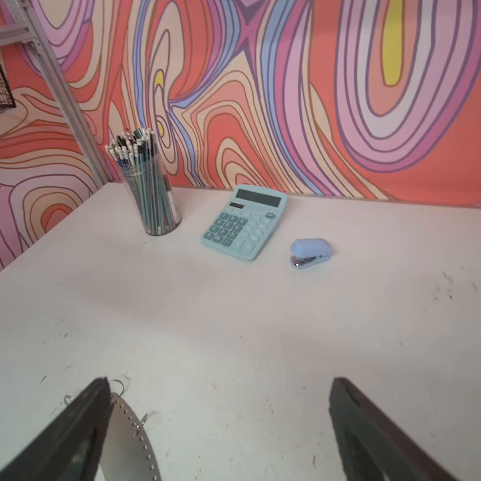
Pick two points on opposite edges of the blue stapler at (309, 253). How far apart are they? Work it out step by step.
Real size ≈ 6.6 cm
Opposite edges: (292, 254), (332, 252)
Apparent size = √((332 - 292)² + (254 - 252)²) = 40 px
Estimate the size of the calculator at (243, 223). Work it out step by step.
Real size ≈ 15.4 cm
Opposite edges: (224, 253), (267, 188)
Apparent size = √((267 - 224)² + (253 - 188)²) = 78 px
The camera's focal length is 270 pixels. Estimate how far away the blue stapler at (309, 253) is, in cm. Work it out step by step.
Distance = focal length · real size / apparent size = 270 · 6.6 / 40 = 44.5 cm
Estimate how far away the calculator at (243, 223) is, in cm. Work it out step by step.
Distance = focal length · real size / apparent size = 270 · 15.4 / 78 = 53.3 cm
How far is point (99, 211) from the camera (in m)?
0.703
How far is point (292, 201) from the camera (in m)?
0.559
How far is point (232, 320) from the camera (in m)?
0.385
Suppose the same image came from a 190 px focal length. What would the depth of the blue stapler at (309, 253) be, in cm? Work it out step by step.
Distance = focal length · real size / apparent size = 190 · 6.6 / 40 = 31.4 cm
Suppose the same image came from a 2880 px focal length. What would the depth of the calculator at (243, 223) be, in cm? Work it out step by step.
Distance = focal length · real size / apparent size = 2880 · 15.4 / 78 = 568.6 cm
